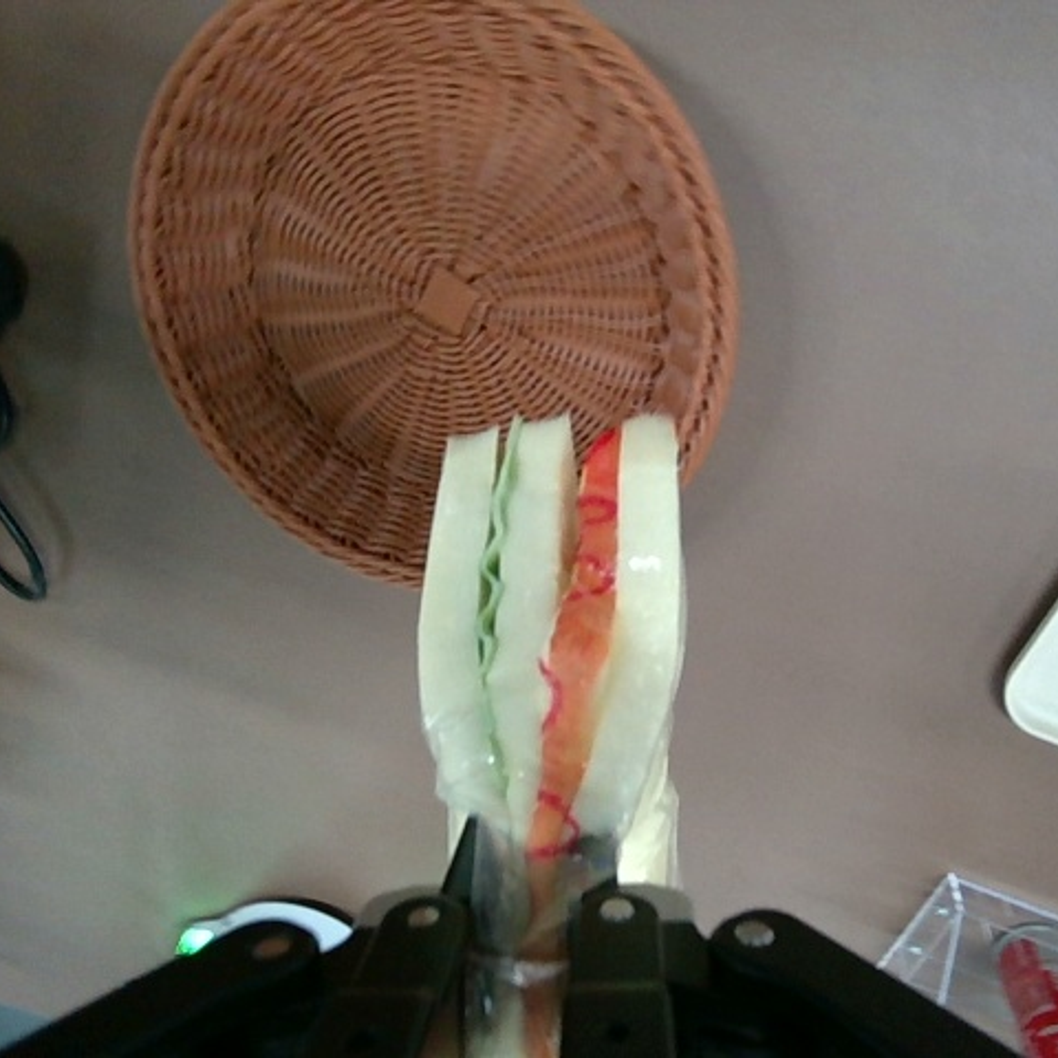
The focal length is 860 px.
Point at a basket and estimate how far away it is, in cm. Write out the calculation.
Pixel: (426, 221)
Edge pixels: (137, 293), (735, 293)
Size in the image = 735 − 137 = 598 px
Actual size ≈ 29.1 cm
Depth = focal length × actual size / size in the image = 860 × 29.1 / 598 = 41.8 cm
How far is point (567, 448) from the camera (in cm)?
16.9
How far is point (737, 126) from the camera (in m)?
0.405
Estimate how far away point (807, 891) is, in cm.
59.5
